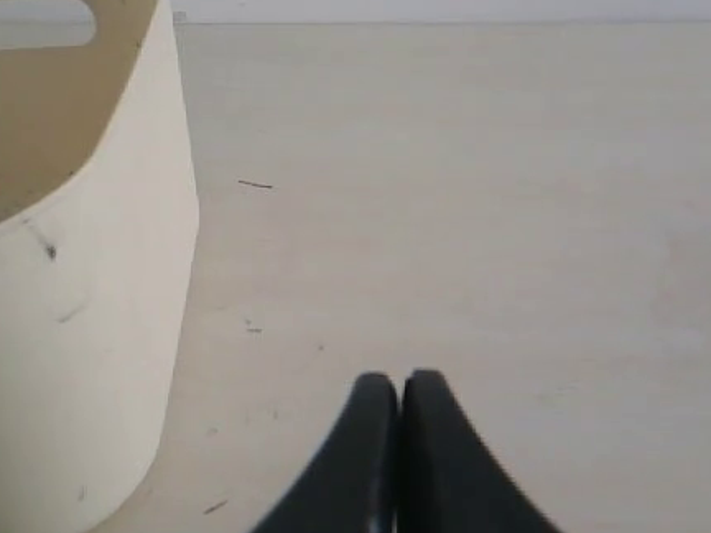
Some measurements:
Q: Tell me the distance from the viewpoint to the surface at (x=394, y=206). Reply in plain English.
A: Depth: 17.9 inches.
Q: Tell me the distance from the viewpoint to the surface at (x=265, y=272). Reply in plain English.
A: Depth: 16.4 inches.
Q: Tell me the distance from the viewpoint to the surface at (x=545, y=441). Reply in plain English.
A: Depth: 12.7 inches.
Q: Tell me the distance from the viewpoint to the surface at (x=201, y=342). Reply in plain English.
A: Depth: 15.1 inches.
Q: Tell me the distance from the viewpoint to the surface at (x=58, y=104). Reply in plain English.
A: Depth: 16.7 inches.
Q: Tell me the distance from the viewpoint to the surface at (x=644, y=321). Reply in plain English.
A: Depth: 14.5 inches.
